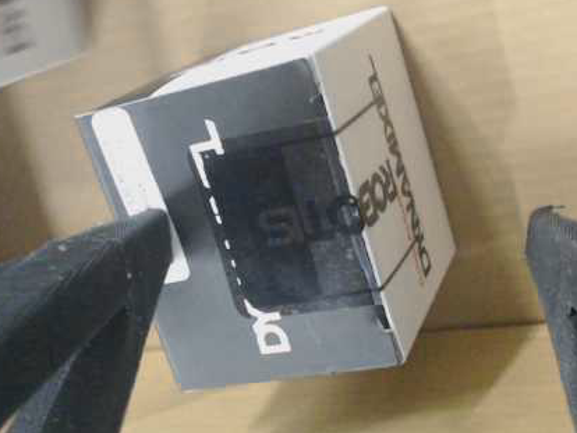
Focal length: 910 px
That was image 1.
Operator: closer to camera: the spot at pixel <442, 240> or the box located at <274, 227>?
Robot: That's the box located at <274, 227>.
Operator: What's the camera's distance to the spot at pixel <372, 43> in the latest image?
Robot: I'd estimate 164 mm.
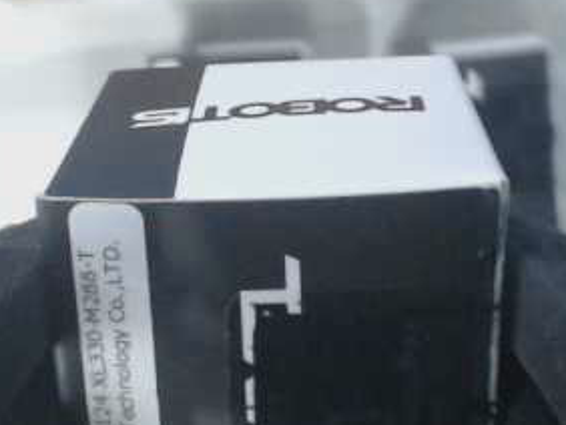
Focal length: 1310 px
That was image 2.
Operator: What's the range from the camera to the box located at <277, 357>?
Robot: Close to 129 mm.
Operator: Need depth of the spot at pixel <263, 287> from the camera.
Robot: Its depth is about 126 mm.
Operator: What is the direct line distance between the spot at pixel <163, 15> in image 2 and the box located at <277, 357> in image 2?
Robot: ~320 mm
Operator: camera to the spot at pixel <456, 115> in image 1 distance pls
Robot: The camera is 184 mm from the spot at pixel <456, 115> in image 1.
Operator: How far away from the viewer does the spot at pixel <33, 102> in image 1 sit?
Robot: Estimated at 214 mm.
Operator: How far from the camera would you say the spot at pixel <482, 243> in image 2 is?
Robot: Roughly 125 mm.
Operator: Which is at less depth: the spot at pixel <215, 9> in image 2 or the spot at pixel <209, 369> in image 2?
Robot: Pretty sure it's the spot at pixel <209, 369> in image 2.
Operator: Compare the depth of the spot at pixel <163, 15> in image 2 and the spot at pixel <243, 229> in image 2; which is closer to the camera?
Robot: The nearer one is the spot at pixel <243, 229> in image 2.
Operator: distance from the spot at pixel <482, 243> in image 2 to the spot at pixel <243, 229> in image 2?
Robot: They're about 23 mm apart.
